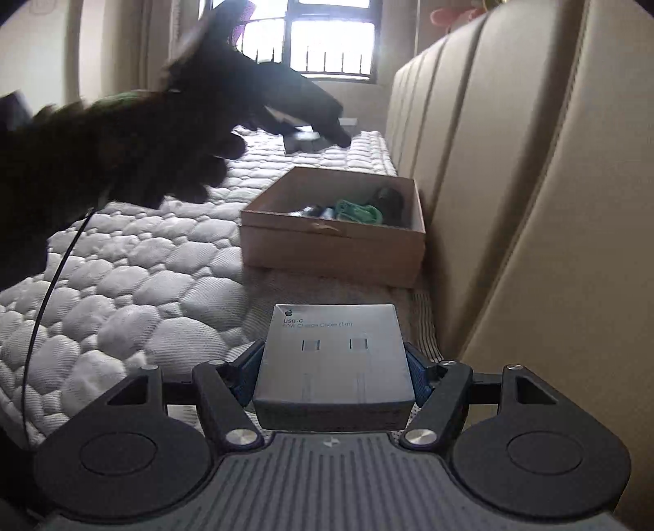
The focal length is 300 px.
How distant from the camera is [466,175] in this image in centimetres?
24.4

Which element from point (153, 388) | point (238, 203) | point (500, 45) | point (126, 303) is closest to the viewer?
point (153, 388)

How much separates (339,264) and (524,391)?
25.8cm

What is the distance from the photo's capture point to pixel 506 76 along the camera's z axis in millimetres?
163

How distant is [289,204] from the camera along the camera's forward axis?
47.2 centimetres

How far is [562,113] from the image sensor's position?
10.8 cm

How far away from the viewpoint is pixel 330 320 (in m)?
0.131

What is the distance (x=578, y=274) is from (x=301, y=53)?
2399 mm

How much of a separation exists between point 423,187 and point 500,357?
0.311 m

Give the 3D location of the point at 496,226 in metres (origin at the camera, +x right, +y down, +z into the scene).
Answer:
(0.108, -0.032, 0.177)

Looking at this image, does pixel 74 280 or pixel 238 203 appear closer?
pixel 74 280

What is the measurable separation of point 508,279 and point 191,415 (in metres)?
0.228

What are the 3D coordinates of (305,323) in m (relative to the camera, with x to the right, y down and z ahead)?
(-0.012, 0.021, 0.130)

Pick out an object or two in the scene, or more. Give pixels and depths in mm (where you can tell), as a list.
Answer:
- open cardboard box (333, 249): 313 mm
- beige padded headboard (531, 184): 142 mm
- white quilted mattress (123, 294): 283 mm
- barred window (331, 41)
- thin black cable (44, 310)
- flat white USB-C cable box (333, 351)

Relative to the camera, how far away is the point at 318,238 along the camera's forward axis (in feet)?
1.013

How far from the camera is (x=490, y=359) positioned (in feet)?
0.543

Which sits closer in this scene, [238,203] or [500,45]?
[500,45]

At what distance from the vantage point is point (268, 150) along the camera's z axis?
2.819ft
